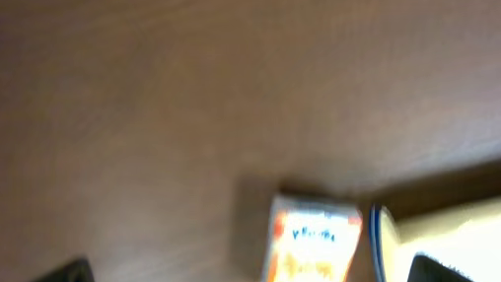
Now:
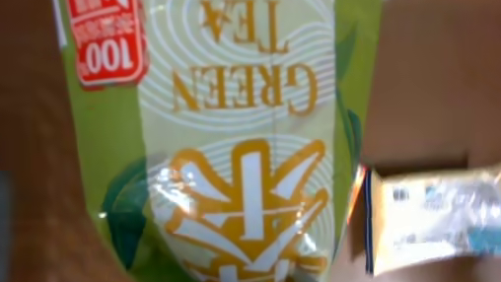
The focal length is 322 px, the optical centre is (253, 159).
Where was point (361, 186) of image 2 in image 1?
[357, 254]
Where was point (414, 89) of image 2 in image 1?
[475, 7]
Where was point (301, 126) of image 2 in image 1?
moved
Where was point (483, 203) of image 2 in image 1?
out of view
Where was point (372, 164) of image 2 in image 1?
[381, 197]
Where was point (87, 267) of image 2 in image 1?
out of view
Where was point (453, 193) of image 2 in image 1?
out of view
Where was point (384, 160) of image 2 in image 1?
[408, 184]
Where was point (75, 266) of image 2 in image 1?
out of view
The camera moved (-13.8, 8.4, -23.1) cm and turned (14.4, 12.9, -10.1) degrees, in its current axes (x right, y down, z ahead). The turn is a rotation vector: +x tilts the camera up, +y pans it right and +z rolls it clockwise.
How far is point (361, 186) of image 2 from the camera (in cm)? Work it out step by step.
In image 1: (357, 254)
Lens distortion: small
Corrected for the turn = (357, 254) rotated by (-14.4, -12.9, 10.1) degrees = (262, 357)
Shift in y = 357 - 186 = 171 px
Pixels from centre = 357 - 159 = 198 px
Depth = (focal length * move down - pixels from centre * move ahead) / shift = (322 * 8.4 - 198 * (-23.1)) / 171 = (2704.8 - (-4573.8)) / 171 = 7278.6 / 171 = 42.6 cm
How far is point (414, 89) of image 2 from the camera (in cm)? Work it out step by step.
In image 1: (475, 7)
Lens distortion: small
Corrected for the turn = (475, 7) rotated by (-14.4, -12.9, 10.1) degrees = (383, 136)
Shift in y = 136 - 89 = 47 px
Pixels from centre = 136 - 159 = -23 px
Depth = (focal length * move down - pixels from centre * move ahead) / shift = (322 * 8.4 - (-23) * (-23.1)) / 47 = (2704.8 - 531.3) / 47 = 2173.5 / 47 = 46.2 cm
